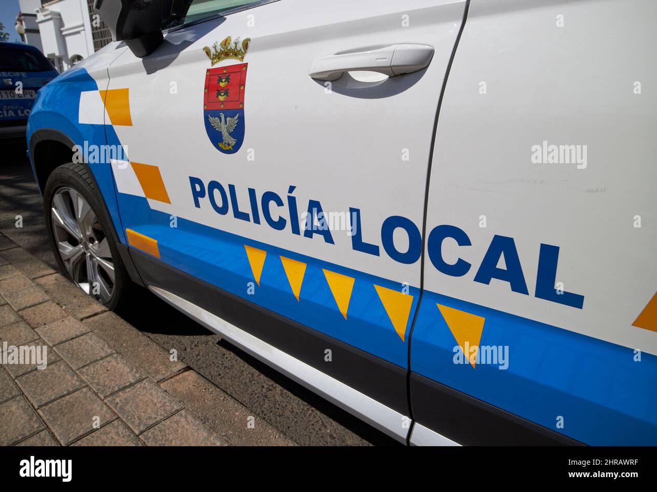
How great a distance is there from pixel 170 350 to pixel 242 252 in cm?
102

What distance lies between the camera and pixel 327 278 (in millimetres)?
1275

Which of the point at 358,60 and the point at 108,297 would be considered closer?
the point at 358,60

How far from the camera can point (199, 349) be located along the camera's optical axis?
7.53 feet

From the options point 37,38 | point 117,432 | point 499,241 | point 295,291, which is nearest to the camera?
point 499,241

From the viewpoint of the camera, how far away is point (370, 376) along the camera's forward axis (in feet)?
4.05

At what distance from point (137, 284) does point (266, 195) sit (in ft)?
3.98

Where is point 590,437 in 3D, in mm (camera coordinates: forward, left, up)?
(885, -526, -384)

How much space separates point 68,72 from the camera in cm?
221

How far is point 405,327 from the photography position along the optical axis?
1123 mm

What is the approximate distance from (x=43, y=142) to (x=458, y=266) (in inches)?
98.0

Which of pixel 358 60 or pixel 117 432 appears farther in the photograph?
pixel 117 432

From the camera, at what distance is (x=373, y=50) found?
3.46 ft

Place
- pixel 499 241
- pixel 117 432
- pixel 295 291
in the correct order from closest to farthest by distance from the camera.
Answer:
pixel 499 241 < pixel 295 291 < pixel 117 432

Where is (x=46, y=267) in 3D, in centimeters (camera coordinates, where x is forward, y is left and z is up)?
(301, 192, -15)

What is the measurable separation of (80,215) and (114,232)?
41 cm

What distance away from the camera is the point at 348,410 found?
1.32 m

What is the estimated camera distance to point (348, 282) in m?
1.23

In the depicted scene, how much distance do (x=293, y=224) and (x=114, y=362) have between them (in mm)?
1255

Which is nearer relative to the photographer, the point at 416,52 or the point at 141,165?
the point at 416,52

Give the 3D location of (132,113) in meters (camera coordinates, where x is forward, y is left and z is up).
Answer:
(1.75, 0.78, 0.53)

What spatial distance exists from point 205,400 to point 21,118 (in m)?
6.82

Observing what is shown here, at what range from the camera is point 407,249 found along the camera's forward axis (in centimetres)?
109
